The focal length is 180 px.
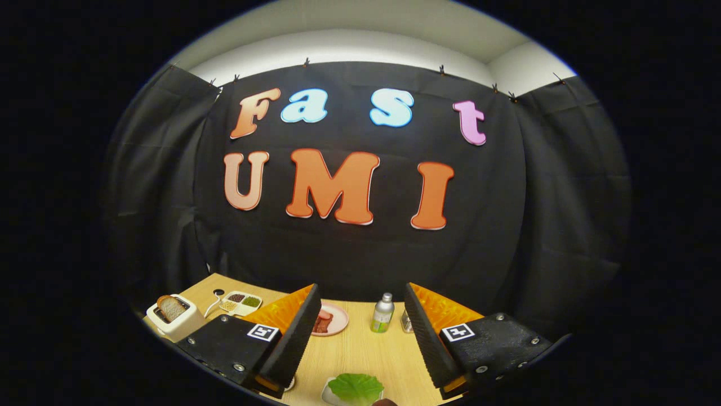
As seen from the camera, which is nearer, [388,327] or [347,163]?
[388,327]

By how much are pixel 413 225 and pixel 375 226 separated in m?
0.148

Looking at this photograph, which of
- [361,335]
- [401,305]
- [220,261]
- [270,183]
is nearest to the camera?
[361,335]

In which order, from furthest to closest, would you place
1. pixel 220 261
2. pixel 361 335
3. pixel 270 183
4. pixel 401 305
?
pixel 220 261 > pixel 270 183 > pixel 401 305 > pixel 361 335

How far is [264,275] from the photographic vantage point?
805 mm

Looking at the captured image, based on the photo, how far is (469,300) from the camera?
710 millimetres

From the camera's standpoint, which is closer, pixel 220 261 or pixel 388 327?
pixel 388 327

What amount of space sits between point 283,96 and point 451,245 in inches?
44.57

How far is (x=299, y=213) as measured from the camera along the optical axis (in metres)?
0.735

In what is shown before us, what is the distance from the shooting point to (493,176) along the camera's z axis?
0.683m

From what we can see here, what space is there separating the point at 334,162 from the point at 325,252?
0.424 m

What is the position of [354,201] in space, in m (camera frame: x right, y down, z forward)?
(-0.044, -0.039, 0.712)

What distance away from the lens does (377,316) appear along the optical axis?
45.4 centimetres

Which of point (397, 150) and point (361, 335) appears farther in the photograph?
point (397, 150)

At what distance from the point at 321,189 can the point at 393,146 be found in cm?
34.8

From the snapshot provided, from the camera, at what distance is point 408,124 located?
2.216ft

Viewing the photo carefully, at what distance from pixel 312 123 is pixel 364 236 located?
1.936 feet

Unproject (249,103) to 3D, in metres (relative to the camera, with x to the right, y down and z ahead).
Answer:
(-0.644, -0.679, 0.700)

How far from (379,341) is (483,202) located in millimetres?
740

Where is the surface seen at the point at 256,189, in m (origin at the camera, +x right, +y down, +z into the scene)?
(-0.506, -0.110, 0.744)

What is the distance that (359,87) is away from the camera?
2.196ft

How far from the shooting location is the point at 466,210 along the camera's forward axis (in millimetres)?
702

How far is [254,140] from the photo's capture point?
0.720m
